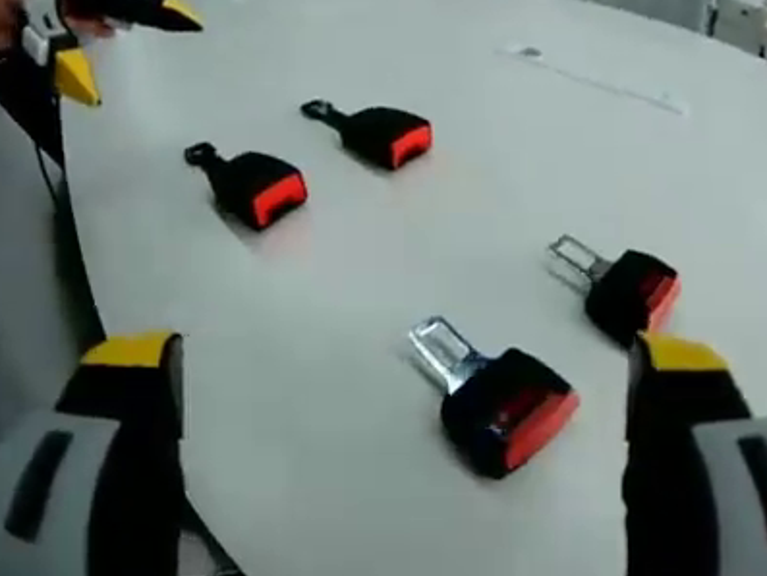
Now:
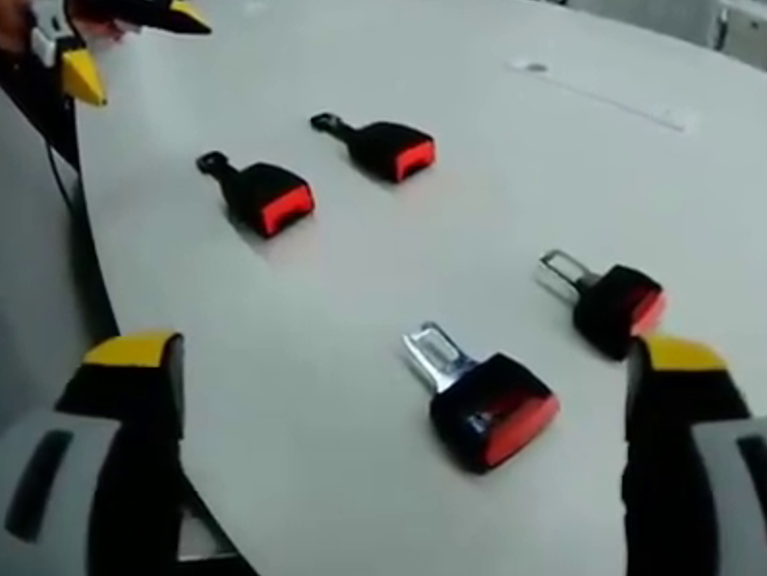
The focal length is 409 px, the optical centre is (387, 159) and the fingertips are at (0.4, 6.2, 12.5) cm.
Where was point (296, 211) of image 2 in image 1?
[289, 202]
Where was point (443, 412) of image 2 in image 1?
[455, 413]
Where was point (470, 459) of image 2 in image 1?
[486, 462]
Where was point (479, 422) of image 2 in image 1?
[495, 423]
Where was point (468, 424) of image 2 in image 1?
[484, 425]
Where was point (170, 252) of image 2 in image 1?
[159, 247]
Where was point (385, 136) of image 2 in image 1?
[379, 122]
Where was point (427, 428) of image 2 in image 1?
[438, 429]
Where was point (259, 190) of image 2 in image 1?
[250, 180]
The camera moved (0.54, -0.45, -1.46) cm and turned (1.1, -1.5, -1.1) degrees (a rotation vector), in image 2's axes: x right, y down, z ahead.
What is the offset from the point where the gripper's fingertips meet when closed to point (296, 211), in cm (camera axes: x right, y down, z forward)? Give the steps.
Match in image 1: (289, 202)
Lens distortion: small
Without the rotation = (289, 202) rotated by (-1.1, 1.5, 1.1) degrees = (299, 208)
Parallax in x = 299 - 296 = 3 px, too small to triangulate
Depth by eye: about 29.7 cm
Right of the camera: about -6.7 cm
Down from the camera: about 3.9 cm
Offset = (right, down, depth) - fingertips = (-6.7, 3.9, 29.7) - (0.4, 6.2, 12.5) = (-7.1, -2.3, 17.2) cm
If I closed now, would that point be between the fingertips? no
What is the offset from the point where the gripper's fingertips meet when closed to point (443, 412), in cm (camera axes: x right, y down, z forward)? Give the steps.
Match in image 1: (455, 413)
Lens distortion: too large to triangulate
Depth by eye: about 16.1 cm
Right of the camera: about 2.6 cm
Down from the camera: about 11.7 cm
Offset = (right, down, depth) - fingertips = (2.6, 11.7, 16.1) - (0.4, 6.2, 12.5) = (2.2, 5.5, 3.6) cm
If I closed now, would that point be between the fingertips? no
